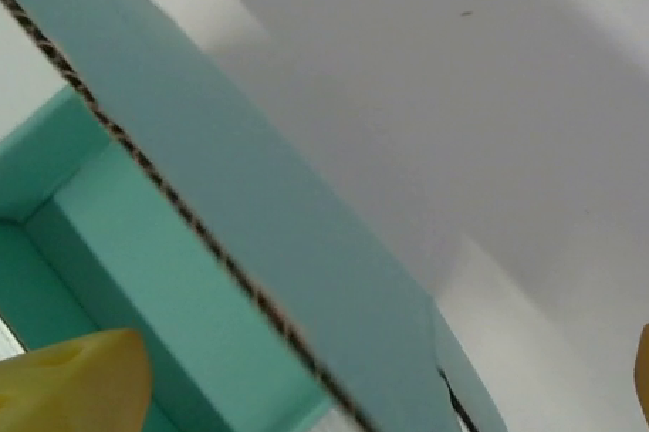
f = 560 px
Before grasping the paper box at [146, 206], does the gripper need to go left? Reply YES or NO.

YES.

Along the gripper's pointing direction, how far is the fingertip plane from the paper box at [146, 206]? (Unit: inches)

About 4.9 inches.

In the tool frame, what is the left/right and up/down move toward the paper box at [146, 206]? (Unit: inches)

3.9 inches left; 2.0 inches down.

